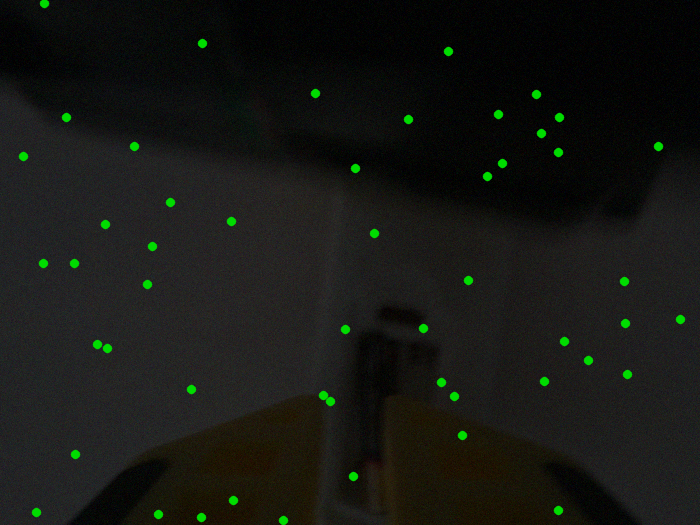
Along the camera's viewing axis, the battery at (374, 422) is 11.1 cm out.
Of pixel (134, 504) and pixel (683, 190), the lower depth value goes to pixel (134, 504).
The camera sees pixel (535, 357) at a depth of 11.6 cm.
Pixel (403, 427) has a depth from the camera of 7.5 cm.
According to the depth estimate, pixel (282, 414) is 8.0 cm from the camera.
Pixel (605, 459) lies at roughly 11.1 cm from the camera.
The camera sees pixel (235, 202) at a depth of 14.6 cm.
